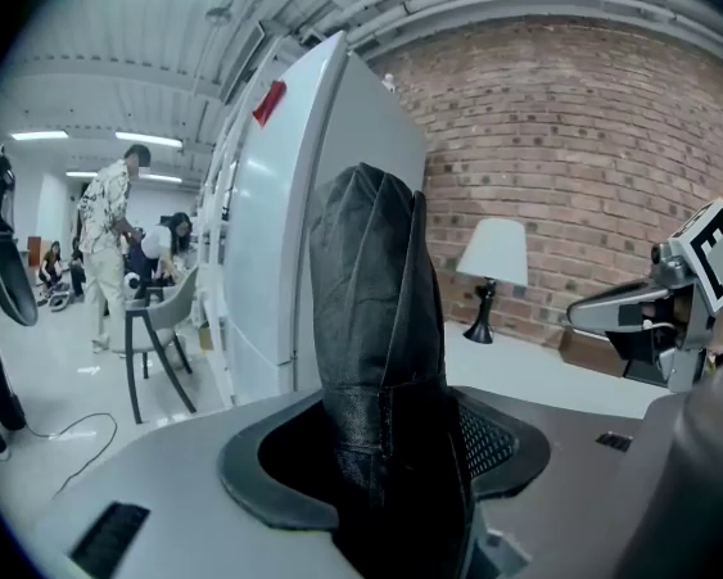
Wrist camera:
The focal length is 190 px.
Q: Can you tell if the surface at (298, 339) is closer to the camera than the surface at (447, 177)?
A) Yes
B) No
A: A)
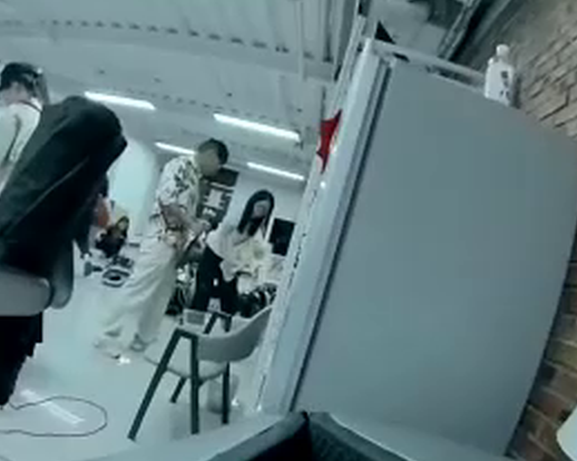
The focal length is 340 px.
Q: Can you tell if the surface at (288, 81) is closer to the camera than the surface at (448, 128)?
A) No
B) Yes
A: A)
